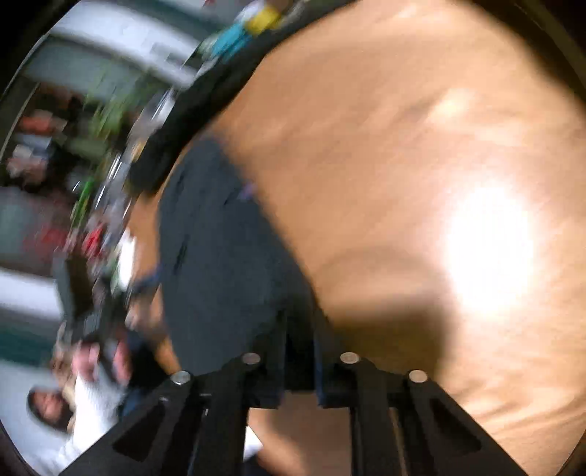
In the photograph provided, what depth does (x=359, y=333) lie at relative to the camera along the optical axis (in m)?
0.13

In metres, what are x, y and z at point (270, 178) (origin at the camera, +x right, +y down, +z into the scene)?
(-0.021, -0.069, 0.198)

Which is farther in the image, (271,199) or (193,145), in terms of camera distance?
(193,145)

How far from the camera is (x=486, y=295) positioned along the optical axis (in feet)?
0.28

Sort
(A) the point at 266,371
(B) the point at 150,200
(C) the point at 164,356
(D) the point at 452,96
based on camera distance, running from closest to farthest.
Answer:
(A) the point at 266,371
(D) the point at 452,96
(C) the point at 164,356
(B) the point at 150,200

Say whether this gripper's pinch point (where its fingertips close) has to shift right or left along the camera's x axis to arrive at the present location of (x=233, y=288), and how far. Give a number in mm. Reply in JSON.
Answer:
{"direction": "left", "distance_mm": 53}

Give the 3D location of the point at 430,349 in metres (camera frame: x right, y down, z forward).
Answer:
(0.075, 0.052, 0.099)

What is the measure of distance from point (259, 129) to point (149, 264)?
11.19 inches

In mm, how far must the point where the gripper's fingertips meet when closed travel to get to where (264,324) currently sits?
41

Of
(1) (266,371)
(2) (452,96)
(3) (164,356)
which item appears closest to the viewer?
(1) (266,371)

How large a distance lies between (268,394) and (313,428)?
100mm

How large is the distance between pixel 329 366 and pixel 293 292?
0.08 meters

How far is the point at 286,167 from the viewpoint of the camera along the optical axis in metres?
0.19

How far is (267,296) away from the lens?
16.4cm

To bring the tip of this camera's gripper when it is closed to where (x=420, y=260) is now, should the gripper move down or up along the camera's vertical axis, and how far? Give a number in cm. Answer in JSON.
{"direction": "up", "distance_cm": 3.3}

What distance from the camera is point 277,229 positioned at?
179 mm

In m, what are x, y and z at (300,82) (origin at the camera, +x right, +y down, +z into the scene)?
(0.007, -0.203, 0.211)

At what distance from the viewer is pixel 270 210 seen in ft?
0.62

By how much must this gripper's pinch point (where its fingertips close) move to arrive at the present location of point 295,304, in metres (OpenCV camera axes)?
(0.000, -0.002, 0.020)

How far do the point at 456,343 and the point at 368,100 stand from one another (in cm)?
19.2

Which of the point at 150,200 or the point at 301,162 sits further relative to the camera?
the point at 150,200

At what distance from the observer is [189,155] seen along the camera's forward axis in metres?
0.32

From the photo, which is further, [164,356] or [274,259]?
[164,356]

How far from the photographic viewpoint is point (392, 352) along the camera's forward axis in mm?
111

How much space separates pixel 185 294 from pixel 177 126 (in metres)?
0.31

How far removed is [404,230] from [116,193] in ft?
2.23

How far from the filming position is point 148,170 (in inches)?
14.66
